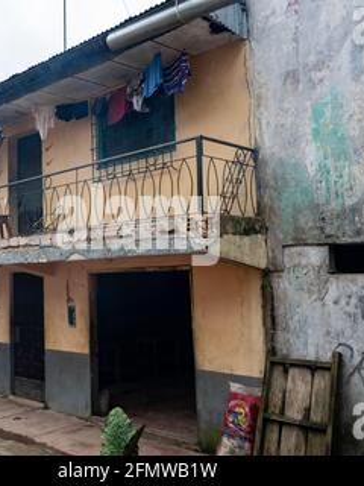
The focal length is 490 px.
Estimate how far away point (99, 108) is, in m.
8.586
